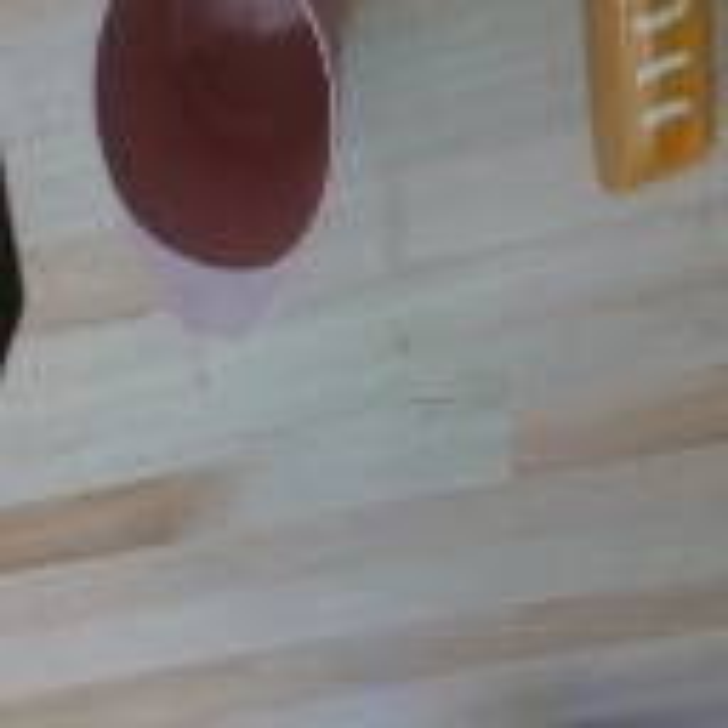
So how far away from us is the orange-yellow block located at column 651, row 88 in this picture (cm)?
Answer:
About 30.8 cm.
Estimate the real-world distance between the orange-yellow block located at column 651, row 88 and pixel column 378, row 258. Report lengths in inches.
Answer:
About 5.4 in.
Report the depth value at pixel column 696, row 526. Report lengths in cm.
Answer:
About 40.4 cm.
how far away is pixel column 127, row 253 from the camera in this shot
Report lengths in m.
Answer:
About 0.355 m.
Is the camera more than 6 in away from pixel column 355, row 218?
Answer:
Yes.
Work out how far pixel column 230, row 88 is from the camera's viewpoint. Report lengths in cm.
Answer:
About 33.7 cm.
